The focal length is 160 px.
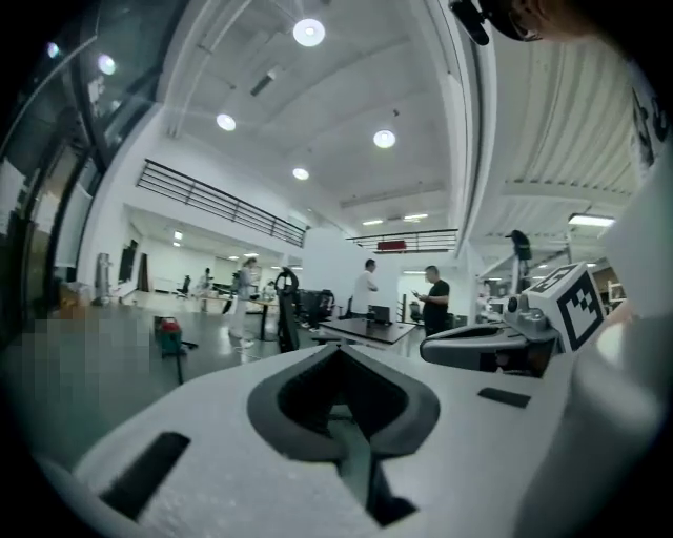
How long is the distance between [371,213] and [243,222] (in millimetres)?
7023

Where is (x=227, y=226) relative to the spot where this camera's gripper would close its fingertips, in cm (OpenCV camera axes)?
(-340.4, -133.8, 417.6)

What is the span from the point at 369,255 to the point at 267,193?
15.018 feet

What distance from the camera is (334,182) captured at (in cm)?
691.0

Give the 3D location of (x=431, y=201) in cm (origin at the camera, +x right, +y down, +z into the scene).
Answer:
(481.3, -337.7, 699.8)

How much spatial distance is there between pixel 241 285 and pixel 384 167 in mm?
6449

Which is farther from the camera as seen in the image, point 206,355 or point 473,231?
point 473,231

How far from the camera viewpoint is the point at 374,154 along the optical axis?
5.09 metres

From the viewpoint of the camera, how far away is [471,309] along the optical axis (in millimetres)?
2425

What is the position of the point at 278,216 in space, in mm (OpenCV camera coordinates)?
(-2356, -2039, 5992)

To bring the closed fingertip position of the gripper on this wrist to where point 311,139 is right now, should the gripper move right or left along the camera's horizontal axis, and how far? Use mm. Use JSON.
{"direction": "left", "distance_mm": 888}

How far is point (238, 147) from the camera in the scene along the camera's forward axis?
13.774 ft

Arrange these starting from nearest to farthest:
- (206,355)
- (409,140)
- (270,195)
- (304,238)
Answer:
(206,355), (409,140), (270,195), (304,238)

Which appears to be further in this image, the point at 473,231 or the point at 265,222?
the point at 265,222

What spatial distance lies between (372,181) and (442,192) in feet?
11.01

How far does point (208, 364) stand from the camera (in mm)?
1448

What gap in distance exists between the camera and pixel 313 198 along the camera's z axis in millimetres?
7268

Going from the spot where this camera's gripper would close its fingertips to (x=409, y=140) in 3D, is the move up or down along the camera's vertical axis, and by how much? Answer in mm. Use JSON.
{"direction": "up", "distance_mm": 4319}

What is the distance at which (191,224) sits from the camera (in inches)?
133.77

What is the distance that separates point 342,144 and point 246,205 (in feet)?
13.17

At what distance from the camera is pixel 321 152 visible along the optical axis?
5.25m

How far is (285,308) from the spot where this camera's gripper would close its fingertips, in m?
0.76

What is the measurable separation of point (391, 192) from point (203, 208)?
7.69m

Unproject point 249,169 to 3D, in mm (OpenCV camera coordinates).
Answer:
(-3210, -3623, 4868)

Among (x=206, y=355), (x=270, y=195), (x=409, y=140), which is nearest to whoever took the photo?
(x=206, y=355)

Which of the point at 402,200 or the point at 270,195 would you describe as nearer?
the point at 270,195

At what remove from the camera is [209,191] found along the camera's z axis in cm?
381.9
